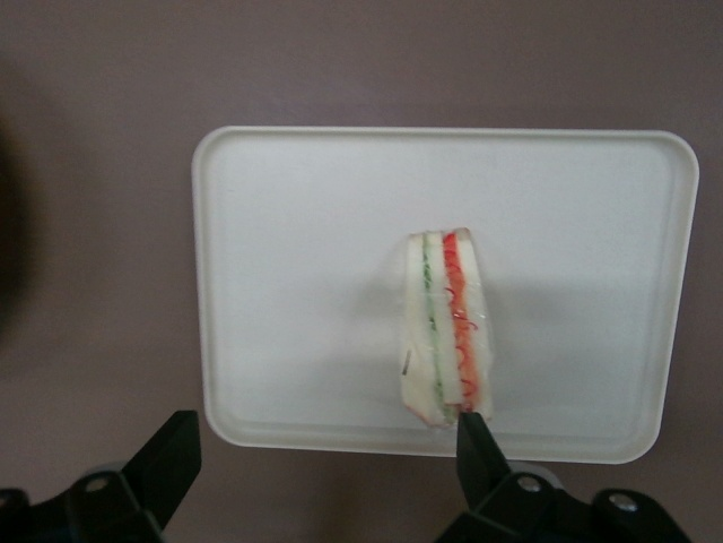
How broad is the sandwich at (446,334) in centimeters? Just the number.
Answer: 6.7
How broad is the tray at (305,259) in centimeters? Just the number.
Answer: 27.0
I need to know which is larger in reality, the tray at (305,259) or the sandwich at (446,334).
Answer: tray
